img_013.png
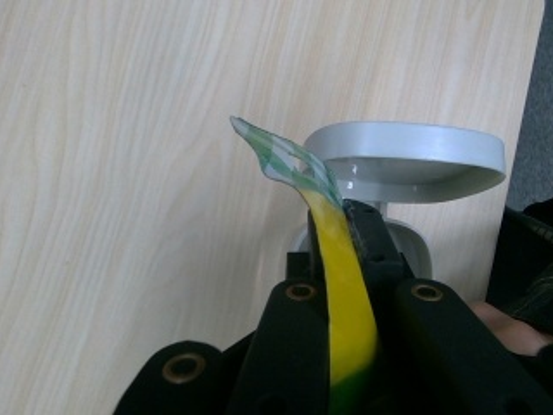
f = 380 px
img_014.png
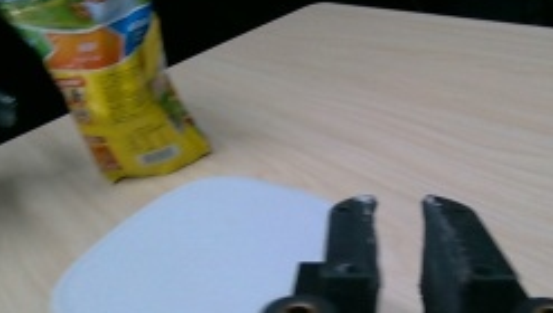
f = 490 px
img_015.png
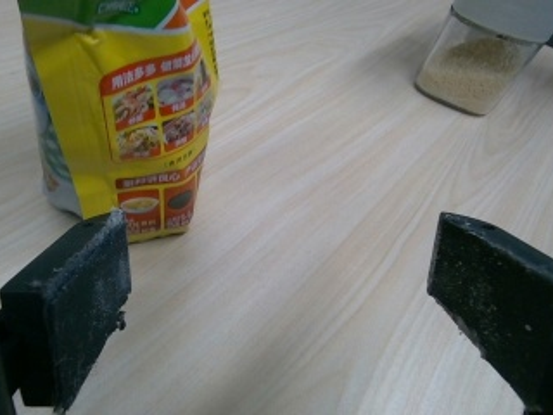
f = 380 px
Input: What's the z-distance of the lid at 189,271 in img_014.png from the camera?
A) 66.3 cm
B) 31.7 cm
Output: B)
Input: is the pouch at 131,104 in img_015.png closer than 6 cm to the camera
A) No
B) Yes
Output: A)
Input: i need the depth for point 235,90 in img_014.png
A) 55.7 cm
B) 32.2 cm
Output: A)
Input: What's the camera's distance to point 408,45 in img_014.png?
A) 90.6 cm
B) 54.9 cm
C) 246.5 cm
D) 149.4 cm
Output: B)
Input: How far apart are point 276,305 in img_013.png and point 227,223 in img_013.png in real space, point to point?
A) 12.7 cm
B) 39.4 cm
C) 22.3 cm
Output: C)
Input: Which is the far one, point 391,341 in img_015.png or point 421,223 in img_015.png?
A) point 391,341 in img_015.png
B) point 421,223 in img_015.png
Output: B)
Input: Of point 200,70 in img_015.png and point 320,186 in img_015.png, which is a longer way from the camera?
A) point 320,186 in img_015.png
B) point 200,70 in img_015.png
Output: A)
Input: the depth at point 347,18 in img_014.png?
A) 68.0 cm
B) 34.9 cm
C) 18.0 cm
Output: A)
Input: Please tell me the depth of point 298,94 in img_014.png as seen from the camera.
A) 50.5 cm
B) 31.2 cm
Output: A)
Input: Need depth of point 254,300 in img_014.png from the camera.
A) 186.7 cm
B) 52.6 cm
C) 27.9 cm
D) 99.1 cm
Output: C)
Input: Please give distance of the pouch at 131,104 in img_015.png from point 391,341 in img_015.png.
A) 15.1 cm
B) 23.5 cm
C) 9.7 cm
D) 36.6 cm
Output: A)
